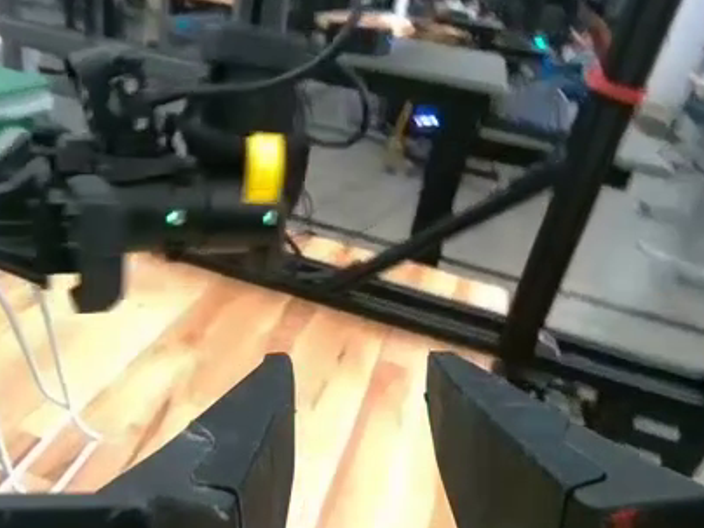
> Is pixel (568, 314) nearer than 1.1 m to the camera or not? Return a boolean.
false
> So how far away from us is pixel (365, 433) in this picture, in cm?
54.1 cm
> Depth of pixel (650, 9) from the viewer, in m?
0.488 m
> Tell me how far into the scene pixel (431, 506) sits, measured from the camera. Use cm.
48.1 cm
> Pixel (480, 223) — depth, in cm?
62.0 cm
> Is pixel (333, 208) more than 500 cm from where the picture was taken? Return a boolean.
false
